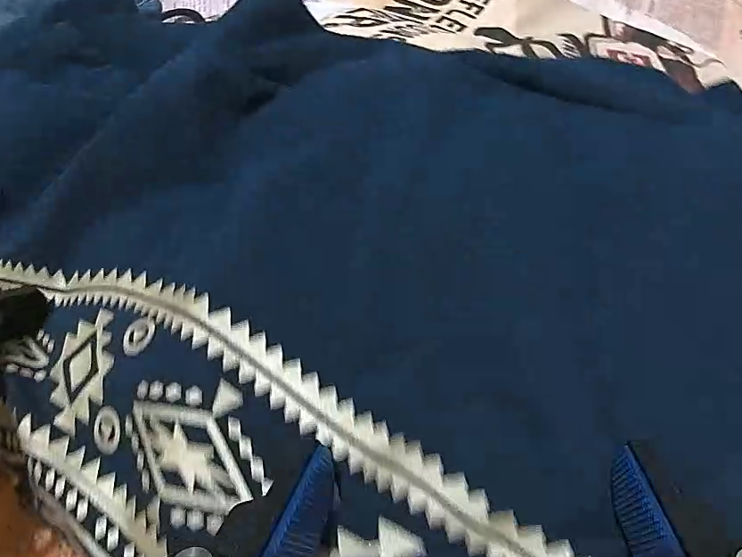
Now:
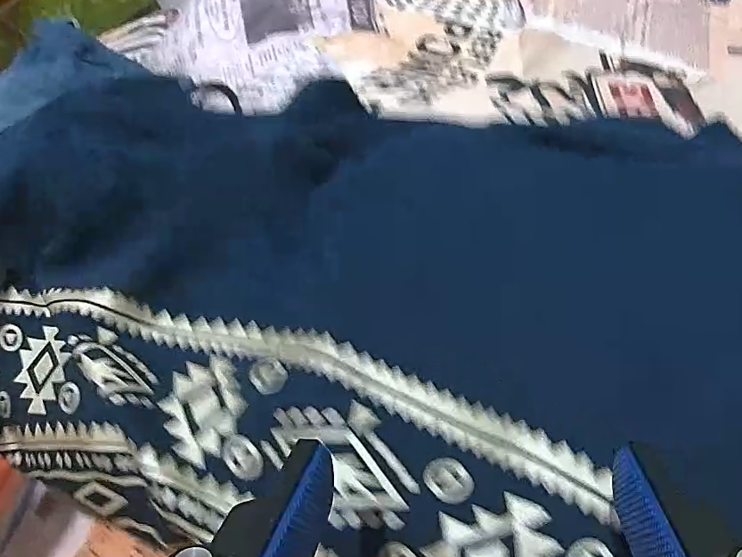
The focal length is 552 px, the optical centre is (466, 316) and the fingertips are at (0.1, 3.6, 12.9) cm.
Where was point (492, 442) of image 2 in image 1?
[367, 454]
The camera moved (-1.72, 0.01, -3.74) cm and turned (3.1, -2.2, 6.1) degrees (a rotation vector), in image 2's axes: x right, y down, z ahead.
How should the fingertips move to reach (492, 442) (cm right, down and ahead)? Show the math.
Same point in image 1: (367, 454)
Lens distortion: small
Corrected for the turn = (367, 454) rotated by (-3.1, 2.2, -6.1) degrees = (404, 494)
Shift in x = 404 - 492 = -88 px
Pixels from centre = 404 - 466 = -62 px
Depth = (focal length * move right - pixels from centre * move ahead) / shift = (552 * (-1.72) - (-62) * (-3.74)) / (-88) = (-949.44 - 231.88) / (-88) = -1181.32 / (-88) = 13.4 cm
Right of the camera = (x - centre x) * depth / focal length = (492 - 466) * 13.4 / 552 = 0.6 cm
Down from the camera = (y - centre y) * depth / focal length = (442 - 316) * 13.4 / 552 = 3.1 cm
Offset = (right, down, depth) - fingertips = (0.6, 3.1, 13.4) - (0.1, 3.6, 12.9) = (0.5, -0.5, 0.5) cm
Would closing now pinch that exact spot? maybe
